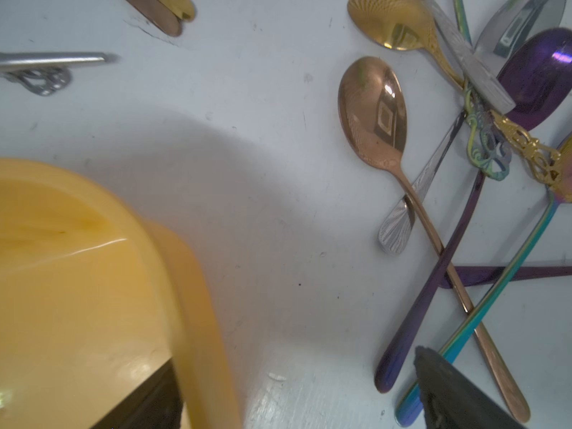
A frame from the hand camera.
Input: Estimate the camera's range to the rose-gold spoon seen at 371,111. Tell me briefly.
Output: The camera is separated from the rose-gold spoon seen at 371,111 by 14.4cm.
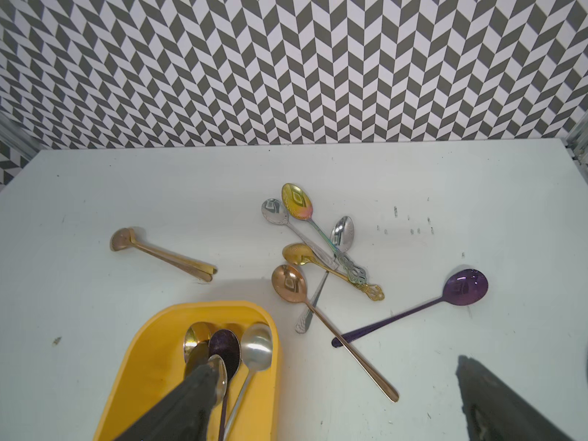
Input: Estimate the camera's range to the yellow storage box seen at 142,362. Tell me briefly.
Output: The camera is separated from the yellow storage box seen at 142,362 by 28.8cm.
